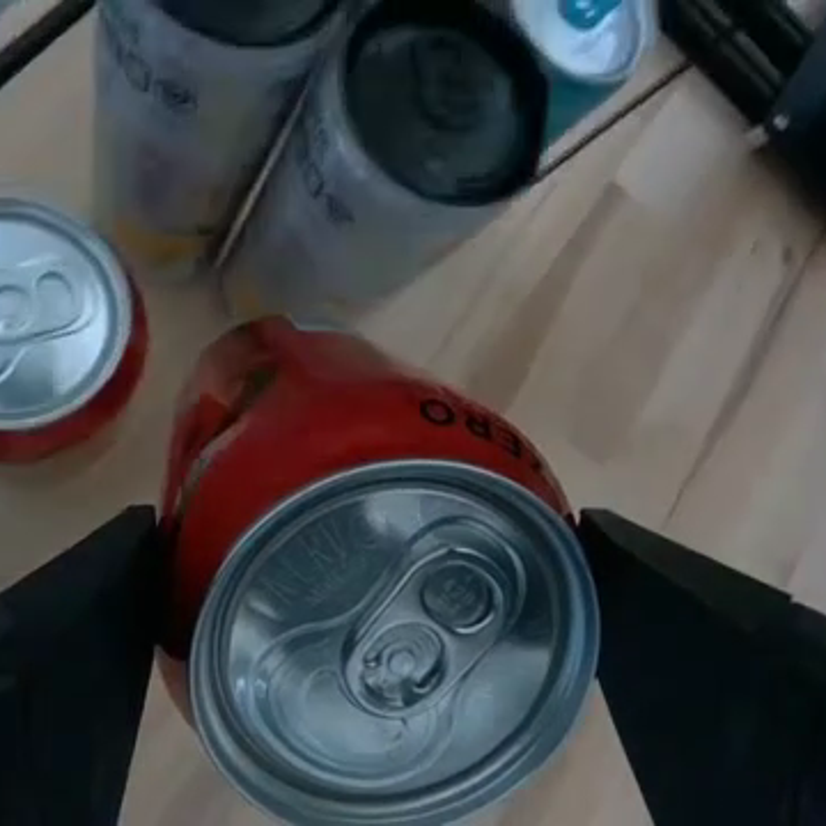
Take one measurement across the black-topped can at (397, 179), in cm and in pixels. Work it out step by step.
True span ~ 5.3 cm
Edge pixels: (294, 128), (485, 223)
Apparent span = sqrt((485 - 294)**2 + (223 - 128)**2) = 213 px
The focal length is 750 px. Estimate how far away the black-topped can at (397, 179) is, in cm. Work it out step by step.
Distance from the camera = focal length * true span / apparent span = 750 * 5.3 / 213 = 18.7 cm
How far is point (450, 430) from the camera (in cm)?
9.8
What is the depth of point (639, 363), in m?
0.43
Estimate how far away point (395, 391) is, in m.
0.10
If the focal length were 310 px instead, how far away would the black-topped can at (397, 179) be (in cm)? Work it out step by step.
Distance from the camera = focal length * true span / apparent span = 310 * 5.3 / 213 = 7.7 cm
